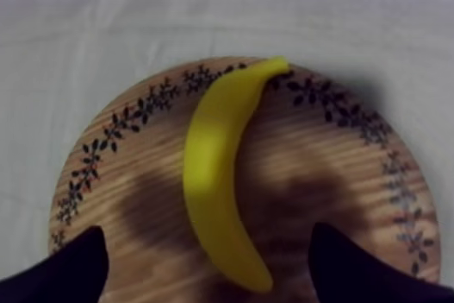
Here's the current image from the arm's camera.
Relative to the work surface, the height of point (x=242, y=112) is 0.03 metres.
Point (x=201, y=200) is 0.04 metres above the work surface.
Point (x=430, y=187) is 0.00 metres above the work surface.
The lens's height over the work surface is 0.23 metres.
